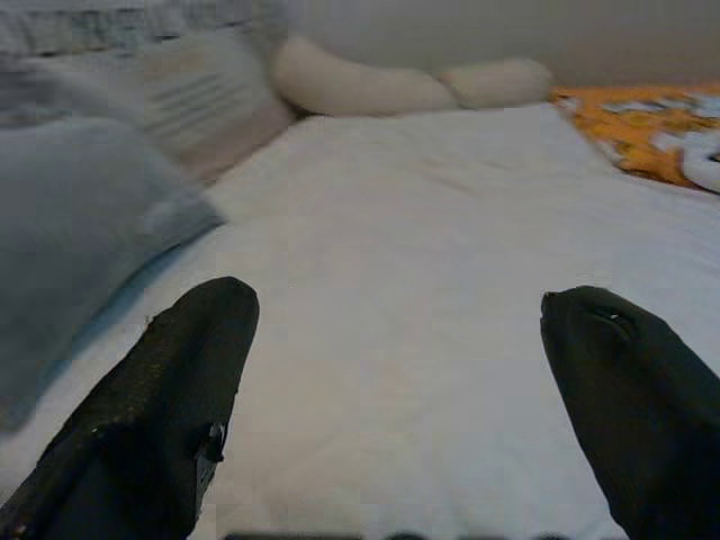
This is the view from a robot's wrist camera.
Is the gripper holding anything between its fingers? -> No, it's empty.
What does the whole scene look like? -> A pale, mostly empty cloth-covered surface fills the middle of the view, with a grey-blue cushion and other pale pillows on the left. A long beige cushion lies along the back near the wall, and an orange and white patterned fabric is at the right. Two dark gripper fingers come in from the bottom corners.
Is it the case that point (492, 232) is closer to the camera than the point @ (203, 101)? -> Yes.
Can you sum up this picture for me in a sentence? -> Two dark gripper fingers reach over a soft white surface, like a bed or sofa, with cushions on the left and back and an orange patterned fabric at the right.
How far is point (213, 137) from me, looking through this camera? Answer in a sentence. -> The camera is 929 mm from point (213, 137).
